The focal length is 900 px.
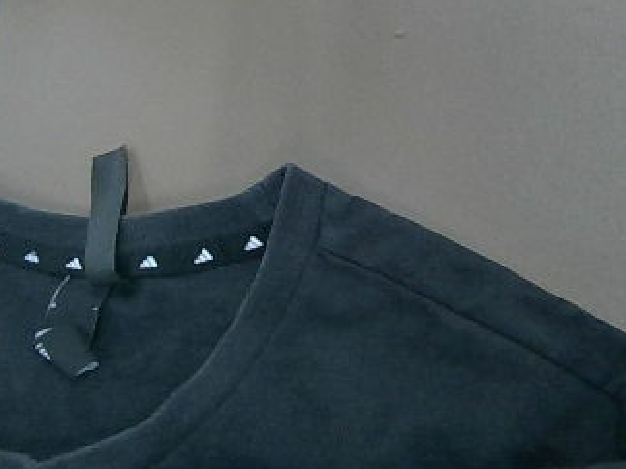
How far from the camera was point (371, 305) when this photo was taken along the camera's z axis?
0.303m

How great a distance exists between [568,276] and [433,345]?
50 mm

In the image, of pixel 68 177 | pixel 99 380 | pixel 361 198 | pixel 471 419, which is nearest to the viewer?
pixel 471 419

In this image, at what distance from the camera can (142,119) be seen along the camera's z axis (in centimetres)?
35.4

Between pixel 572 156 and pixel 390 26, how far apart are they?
83 mm

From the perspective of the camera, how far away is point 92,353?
1.083ft

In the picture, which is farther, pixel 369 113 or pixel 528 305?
pixel 369 113

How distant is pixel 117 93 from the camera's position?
1.183 ft

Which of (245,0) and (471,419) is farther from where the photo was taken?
(245,0)

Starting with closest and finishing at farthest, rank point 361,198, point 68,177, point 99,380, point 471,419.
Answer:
point 471,419, point 361,198, point 99,380, point 68,177

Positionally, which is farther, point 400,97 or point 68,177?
point 68,177

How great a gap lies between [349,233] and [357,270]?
13mm

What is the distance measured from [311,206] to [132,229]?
0.071m

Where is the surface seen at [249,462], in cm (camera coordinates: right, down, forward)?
(-2.1, 7.7, 30.7)

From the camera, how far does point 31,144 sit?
369 mm

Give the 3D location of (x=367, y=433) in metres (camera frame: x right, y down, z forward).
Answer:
(0.018, 0.065, 0.294)

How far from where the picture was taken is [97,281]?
33.3cm

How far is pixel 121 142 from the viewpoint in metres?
0.356

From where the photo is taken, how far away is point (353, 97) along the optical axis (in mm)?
326

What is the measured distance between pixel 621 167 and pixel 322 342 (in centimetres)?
11.5

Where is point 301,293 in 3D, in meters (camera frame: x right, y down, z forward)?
(-0.004, 0.020, 0.308)

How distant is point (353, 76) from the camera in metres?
0.327

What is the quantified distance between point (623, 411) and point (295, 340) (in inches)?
4.28
